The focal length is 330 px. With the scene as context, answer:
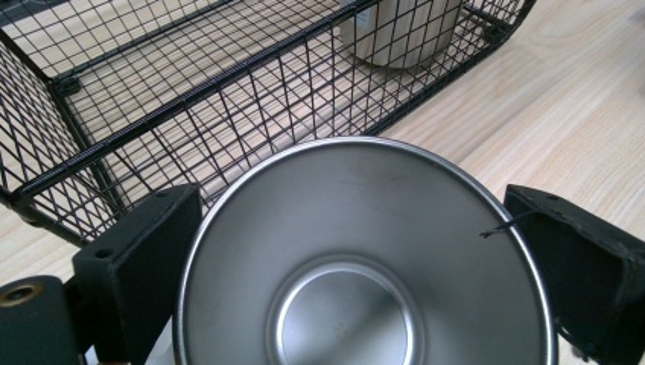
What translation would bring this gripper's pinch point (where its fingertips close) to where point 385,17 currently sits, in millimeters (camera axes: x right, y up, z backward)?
(31, 114, -98)

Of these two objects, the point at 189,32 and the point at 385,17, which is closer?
the point at 385,17

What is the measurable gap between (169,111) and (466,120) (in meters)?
0.196

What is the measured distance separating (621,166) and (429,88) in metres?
0.130

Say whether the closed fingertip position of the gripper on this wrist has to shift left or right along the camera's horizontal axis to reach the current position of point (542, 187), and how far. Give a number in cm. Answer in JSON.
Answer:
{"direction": "right", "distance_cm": 12.6}

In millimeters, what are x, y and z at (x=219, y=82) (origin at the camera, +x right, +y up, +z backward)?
(-36, 35, -114)

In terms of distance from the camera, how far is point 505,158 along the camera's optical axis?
21.4 cm

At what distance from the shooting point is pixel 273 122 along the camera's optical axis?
23.6 cm

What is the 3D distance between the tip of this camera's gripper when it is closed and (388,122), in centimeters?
13.0

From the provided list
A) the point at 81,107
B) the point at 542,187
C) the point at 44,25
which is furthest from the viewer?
the point at 44,25

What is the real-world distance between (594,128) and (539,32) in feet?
0.347

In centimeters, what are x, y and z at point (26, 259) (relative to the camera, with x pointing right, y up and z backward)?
(-17.3, -4.5, -19.1)

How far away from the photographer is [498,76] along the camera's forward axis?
0.832ft

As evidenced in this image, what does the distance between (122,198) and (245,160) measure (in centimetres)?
8.1

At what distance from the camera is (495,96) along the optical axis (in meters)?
0.243

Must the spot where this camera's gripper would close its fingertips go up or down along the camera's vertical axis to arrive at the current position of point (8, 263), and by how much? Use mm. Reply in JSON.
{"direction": "down", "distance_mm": 40}

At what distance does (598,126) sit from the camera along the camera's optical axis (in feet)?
0.739

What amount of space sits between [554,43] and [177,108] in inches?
11.97

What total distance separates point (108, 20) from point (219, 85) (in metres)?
0.263

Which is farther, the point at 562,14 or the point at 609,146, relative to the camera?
the point at 562,14

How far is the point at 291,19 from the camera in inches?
11.80

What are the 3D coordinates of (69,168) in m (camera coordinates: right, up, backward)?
(-0.077, 0.004, -0.100)

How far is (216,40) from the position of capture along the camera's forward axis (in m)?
0.287

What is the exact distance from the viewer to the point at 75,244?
120 millimetres

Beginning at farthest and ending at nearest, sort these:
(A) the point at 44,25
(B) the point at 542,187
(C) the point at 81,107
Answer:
(A) the point at 44,25 > (C) the point at 81,107 > (B) the point at 542,187

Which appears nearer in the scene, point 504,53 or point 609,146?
point 609,146

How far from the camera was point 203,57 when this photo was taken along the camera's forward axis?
0.273 m
